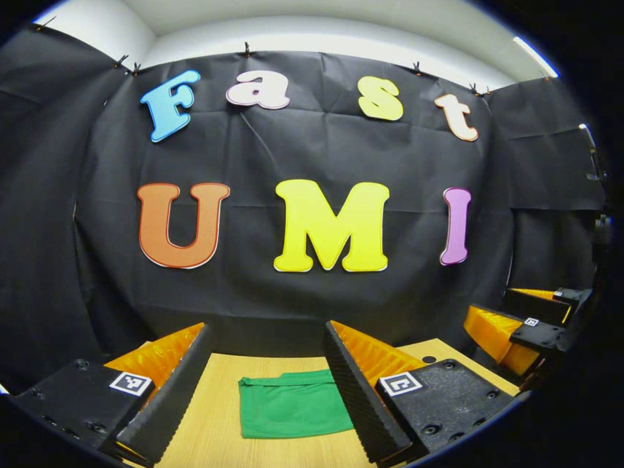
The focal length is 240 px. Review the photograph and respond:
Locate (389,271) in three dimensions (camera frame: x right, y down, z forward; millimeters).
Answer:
(239, 130, 679)

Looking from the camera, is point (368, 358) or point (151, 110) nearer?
point (368, 358)

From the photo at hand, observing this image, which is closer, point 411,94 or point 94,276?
point 94,276

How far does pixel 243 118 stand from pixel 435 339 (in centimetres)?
110.7

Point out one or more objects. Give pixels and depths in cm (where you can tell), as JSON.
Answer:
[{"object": "wooden table", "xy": [217, 445]}, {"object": "green shirt", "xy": [293, 405], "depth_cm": 38.6}, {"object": "black cloth wall", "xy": [275, 285], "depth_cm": 62.7}]

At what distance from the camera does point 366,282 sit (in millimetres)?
666

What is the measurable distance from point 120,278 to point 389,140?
1029 millimetres

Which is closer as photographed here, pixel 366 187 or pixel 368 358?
pixel 368 358

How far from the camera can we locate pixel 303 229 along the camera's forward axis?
25.46 inches

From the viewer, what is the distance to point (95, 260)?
507 mm

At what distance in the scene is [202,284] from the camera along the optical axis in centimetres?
59.7

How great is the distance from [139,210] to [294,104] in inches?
25.28

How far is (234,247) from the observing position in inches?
24.39

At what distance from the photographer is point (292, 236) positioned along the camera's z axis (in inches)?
25.24

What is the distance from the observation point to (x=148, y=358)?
76 millimetres

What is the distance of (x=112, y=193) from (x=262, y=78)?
693 mm

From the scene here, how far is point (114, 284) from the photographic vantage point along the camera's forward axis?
529mm

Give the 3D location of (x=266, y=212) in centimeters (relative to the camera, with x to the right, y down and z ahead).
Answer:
(-12.5, -6.7, 63.8)
